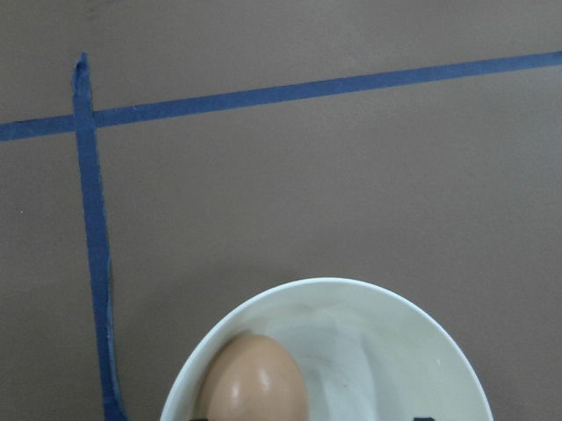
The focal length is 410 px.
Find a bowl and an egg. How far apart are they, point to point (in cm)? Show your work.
Bowl: pixel (351, 292), depth ≈ 17.1 cm
Egg: pixel (255, 378), depth ≈ 15.3 cm
Offset across the image ≈ 4.9 cm
Depth offset = 17.1 - 15.3 = 1.8 cm
Distance = sqrt(offset across the image^2 + depth offset^2) = sqrt(4.9^2 + 1.8^2) = 5.2 cm
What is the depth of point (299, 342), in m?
0.188
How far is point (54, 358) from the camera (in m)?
0.180
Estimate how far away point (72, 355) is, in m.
0.182
